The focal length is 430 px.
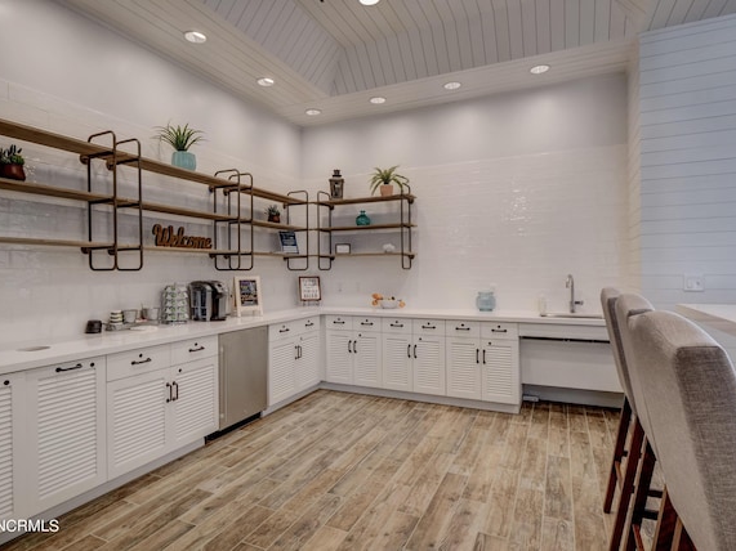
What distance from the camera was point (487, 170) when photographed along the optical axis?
175 inches

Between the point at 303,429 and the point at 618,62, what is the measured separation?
4.16 metres

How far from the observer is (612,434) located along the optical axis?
3.36 metres

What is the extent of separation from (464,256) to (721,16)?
2.65m

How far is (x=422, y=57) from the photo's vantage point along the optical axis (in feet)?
12.8

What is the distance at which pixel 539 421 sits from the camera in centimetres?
367

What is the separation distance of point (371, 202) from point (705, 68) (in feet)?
10.0

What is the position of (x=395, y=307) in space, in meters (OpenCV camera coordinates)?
(0.29, 0.34, 4.64)

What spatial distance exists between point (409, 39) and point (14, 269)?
11.7 ft

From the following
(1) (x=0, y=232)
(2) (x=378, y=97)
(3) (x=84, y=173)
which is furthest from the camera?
(2) (x=378, y=97)

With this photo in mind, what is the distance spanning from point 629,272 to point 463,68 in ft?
7.73

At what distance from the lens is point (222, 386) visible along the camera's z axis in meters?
3.24

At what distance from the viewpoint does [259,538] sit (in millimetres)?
2050

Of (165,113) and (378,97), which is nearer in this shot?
(165,113)

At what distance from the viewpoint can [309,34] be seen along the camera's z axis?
375 cm

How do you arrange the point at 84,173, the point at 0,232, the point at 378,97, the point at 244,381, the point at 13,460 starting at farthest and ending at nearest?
the point at 378,97
the point at 244,381
the point at 84,173
the point at 0,232
the point at 13,460

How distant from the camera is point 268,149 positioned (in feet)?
15.6

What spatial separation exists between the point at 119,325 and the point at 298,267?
241cm

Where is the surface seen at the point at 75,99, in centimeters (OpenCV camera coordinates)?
(-198, -119, 283)

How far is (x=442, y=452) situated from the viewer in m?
3.04

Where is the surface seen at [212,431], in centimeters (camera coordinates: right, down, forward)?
(-117, 117, 315)

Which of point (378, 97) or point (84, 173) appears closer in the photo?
point (84, 173)

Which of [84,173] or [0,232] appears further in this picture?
[84,173]
